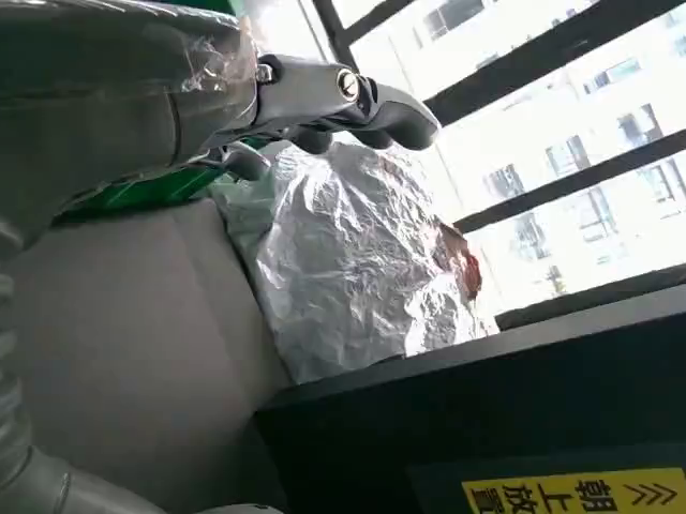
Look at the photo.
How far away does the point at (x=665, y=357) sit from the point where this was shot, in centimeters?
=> Roughly 19.1 cm.
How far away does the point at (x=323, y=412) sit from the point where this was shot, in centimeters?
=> Roughly 27.9 cm.
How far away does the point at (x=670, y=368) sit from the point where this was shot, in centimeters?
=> Roughly 19.1 cm.
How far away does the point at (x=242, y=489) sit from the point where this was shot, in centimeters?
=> Roughly 27.8 cm.
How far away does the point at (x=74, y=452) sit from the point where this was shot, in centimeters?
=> Roughly 20.9 cm.
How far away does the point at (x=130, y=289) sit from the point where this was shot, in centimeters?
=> Roughly 26.6 cm.
